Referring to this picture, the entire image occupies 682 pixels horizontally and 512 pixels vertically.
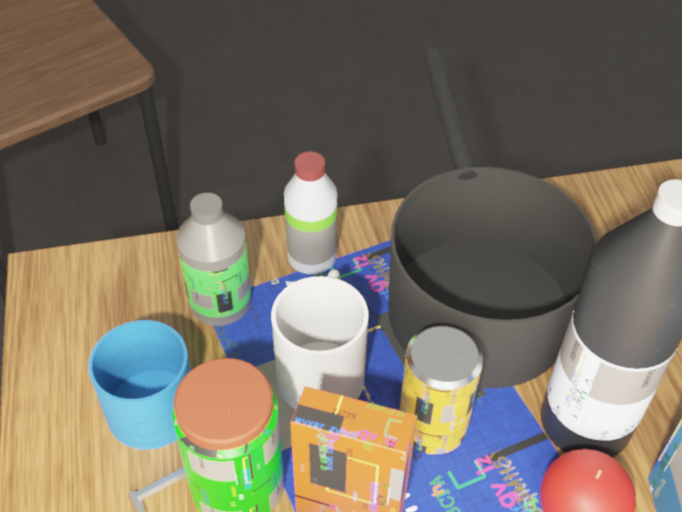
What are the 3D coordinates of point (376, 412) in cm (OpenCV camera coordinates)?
(2.7, 12.1, 70.2)

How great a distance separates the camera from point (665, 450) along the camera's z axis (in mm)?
796

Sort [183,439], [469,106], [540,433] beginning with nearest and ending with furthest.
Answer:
1. [183,439]
2. [540,433]
3. [469,106]

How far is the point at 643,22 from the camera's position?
2610mm

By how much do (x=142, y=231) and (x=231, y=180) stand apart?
253 mm

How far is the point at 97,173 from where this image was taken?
219.1cm

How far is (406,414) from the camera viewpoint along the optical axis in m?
0.701

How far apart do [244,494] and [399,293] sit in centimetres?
24.6

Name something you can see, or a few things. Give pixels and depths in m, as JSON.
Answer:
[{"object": "mug", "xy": [138, 374], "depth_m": 0.905}, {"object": "bottle", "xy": [214, 262], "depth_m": 0.873}, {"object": "pot", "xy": [487, 256], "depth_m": 1.010}, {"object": "jar", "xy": [230, 441], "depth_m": 0.694}]

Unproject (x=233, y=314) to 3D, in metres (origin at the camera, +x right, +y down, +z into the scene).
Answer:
(-0.113, 0.061, 0.943)

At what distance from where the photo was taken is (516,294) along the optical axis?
976 millimetres

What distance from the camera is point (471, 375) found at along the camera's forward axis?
77.0 cm

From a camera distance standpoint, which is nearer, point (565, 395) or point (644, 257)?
point (644, 257)

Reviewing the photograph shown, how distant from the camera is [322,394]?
71.2cm

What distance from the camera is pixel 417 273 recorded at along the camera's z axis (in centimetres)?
99.3

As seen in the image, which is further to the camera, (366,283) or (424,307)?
(366,283)

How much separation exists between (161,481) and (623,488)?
0.406 metres

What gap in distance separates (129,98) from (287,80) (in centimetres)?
42.0
